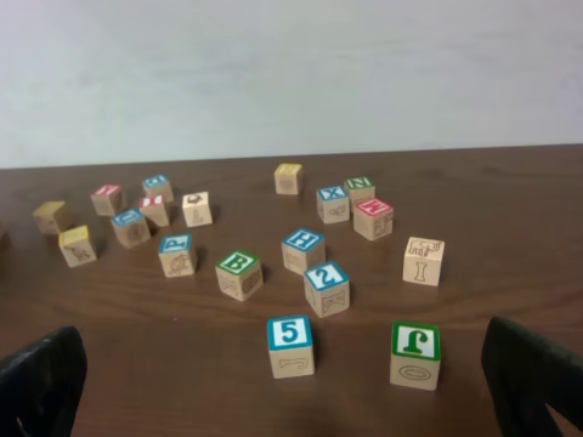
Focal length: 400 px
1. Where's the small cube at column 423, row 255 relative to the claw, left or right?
right
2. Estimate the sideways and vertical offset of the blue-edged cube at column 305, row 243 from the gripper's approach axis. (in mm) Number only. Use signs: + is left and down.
[-26, 102]
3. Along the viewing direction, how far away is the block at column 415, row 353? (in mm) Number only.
250
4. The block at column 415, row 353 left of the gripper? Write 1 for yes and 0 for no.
0
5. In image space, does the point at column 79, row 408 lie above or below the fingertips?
below
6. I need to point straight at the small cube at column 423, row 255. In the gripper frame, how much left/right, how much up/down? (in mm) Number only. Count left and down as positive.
[-123, 97]
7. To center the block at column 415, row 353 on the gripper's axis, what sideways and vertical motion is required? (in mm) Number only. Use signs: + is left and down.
[-88, 113]
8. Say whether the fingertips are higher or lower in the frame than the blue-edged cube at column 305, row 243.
lower
